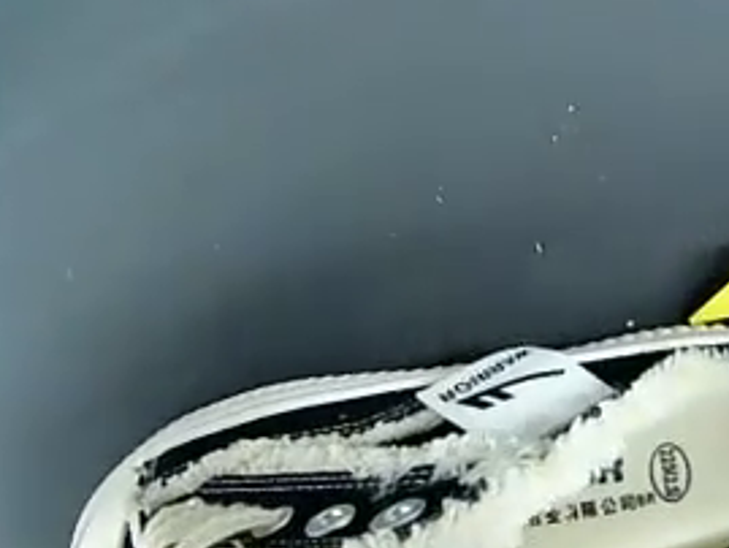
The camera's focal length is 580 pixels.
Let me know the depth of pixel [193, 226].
0.217 meters.
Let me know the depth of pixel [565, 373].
0.121 meters.
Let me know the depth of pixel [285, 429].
0.146 meters.
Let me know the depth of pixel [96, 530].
0.160 meters.
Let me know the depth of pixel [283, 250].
0.202 meters.
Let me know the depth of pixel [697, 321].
0.146 meters.
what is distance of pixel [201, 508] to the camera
0.127 meters.
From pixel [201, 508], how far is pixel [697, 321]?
0.145 meters.
